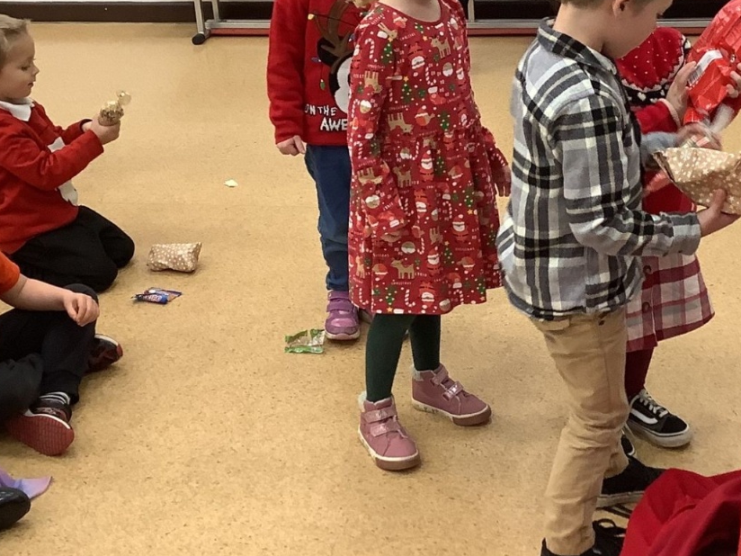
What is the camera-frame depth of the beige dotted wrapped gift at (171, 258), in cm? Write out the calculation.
Edges: (147, 257), (199, 257)
Actual size across the line of sight ≈ 13.8 cm
Size in pixels = 199 - 147 = 52 px
Focal length ≈ 1050 px
Distance from the camera = focal length * actual size / size in pixels = 1050 * 13.8 / 52 = 278.7 cm
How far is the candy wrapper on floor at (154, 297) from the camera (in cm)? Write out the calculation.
Edges: (133, 300), (181, 292)
Actual size across the line of sight ≈ 12.4 cm
Size in pixels = sqrt((181 - 133)^2 + (300 - 292)^2) = 49 px
Distance from the camera = focal length * actual size / size in pixels = 1050 * 12.4 / 49 = 265.7 cm
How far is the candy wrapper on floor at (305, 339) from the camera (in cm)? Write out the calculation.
Edges: (284, 341), (325, 341)
Actual size across the line of sight ≈ 9.6 cm
Size in pixels = 325 - 284 = 41 px
Distance from the camera = focal length * actual size / size in pixels = 1050 * 9.6 / 41 = 245.9 cm
